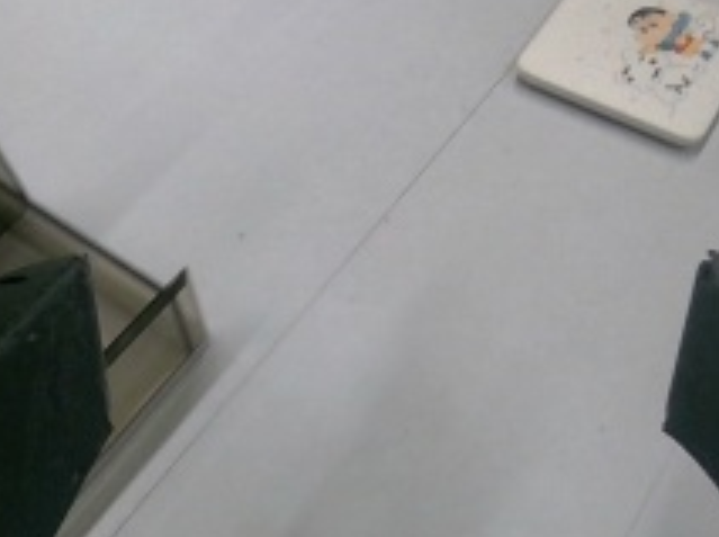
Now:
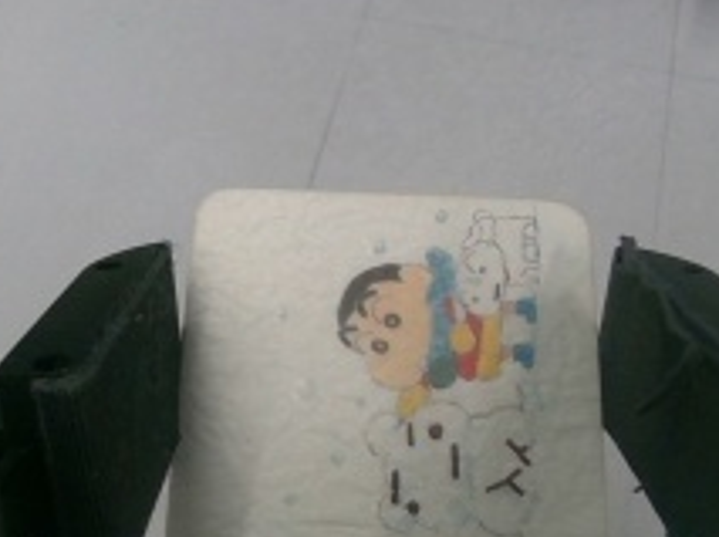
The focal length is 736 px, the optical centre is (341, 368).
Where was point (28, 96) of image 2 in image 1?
out of view
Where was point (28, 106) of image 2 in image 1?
out of view
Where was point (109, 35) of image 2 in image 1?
out of view
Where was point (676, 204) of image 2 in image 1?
out of view
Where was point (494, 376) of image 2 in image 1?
out of view
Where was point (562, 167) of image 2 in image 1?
out of view
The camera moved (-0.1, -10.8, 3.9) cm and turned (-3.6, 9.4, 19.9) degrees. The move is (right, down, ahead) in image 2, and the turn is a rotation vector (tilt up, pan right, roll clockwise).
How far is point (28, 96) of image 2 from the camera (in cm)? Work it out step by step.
Same point in image 1: out of view, so can't triangulate
Estimated depth ≈ 21.0 cm
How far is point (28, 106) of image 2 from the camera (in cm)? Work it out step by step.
Same point in image 1: out of view, so can't triangulate
Estimated depth ≈ 20.8 cm
